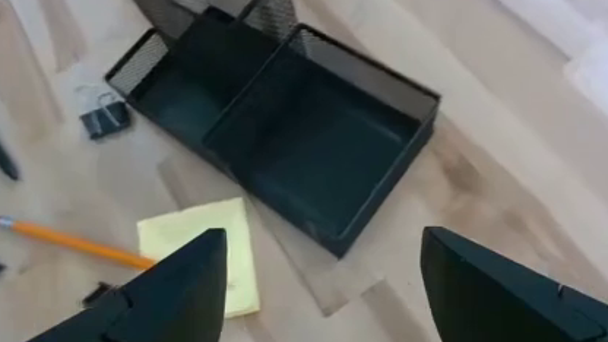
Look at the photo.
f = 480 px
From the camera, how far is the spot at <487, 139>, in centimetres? I'd estimate 31.2 cm.
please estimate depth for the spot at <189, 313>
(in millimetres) It's about 76 mm away.
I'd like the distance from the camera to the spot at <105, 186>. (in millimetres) It's about 342 mm away.
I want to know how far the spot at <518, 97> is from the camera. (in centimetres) I'd say 32.1 cm.
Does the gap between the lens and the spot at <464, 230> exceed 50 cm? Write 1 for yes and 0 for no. 0
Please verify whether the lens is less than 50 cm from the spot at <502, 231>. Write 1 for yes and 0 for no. 1
